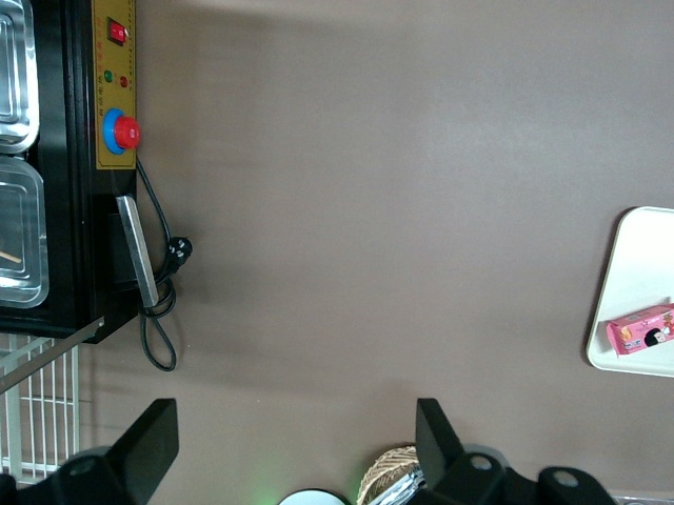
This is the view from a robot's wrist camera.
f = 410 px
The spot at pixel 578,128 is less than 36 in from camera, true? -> yes
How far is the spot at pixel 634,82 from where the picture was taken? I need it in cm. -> Approximately 55.9 cm.
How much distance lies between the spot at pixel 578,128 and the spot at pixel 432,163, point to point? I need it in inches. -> Around 8.2 in.
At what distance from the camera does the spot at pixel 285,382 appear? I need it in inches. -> Around 26.3 in.
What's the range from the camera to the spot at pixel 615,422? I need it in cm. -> About 66.5 cm from the camera.
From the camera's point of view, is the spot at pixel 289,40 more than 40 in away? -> no
